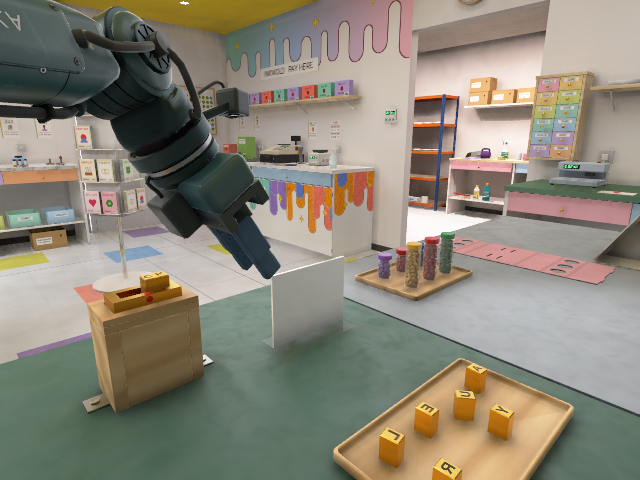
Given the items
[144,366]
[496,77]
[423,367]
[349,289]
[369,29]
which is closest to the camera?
[144,366]

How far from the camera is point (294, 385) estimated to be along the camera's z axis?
46.1cm

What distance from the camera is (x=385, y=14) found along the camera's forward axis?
3.595m

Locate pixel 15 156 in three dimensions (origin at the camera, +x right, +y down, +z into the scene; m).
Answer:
(-3.074, -0.843, 3.984)

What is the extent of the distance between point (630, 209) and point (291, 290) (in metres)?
2.228

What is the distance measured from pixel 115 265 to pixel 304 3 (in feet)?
10.932

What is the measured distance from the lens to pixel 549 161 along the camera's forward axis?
9.226ft

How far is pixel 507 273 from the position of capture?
2.785 feet

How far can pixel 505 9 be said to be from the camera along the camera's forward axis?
9.381ft

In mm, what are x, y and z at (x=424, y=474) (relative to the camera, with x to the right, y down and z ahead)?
(89, 199, 335)

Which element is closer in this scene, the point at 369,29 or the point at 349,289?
the point at 349,289

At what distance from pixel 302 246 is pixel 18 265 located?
2633 mm

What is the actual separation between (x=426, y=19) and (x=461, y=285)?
325.4 centimetres

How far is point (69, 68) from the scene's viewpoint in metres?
0.216

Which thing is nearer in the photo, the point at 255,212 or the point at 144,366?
the point at 144,366

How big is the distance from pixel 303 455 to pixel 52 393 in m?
0.300

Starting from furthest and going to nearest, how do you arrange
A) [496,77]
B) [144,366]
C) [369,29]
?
[496,77]
[369,29]
[144,366]

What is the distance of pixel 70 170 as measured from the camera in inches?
160.31

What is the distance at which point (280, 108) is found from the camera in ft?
16.136

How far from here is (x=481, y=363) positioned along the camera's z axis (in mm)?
508

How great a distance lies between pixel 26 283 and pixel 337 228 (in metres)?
2.637

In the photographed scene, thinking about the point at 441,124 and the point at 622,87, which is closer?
the point at 622,87

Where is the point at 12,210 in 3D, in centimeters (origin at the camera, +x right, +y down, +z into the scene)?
(-320.6, -30.8, 411.5)
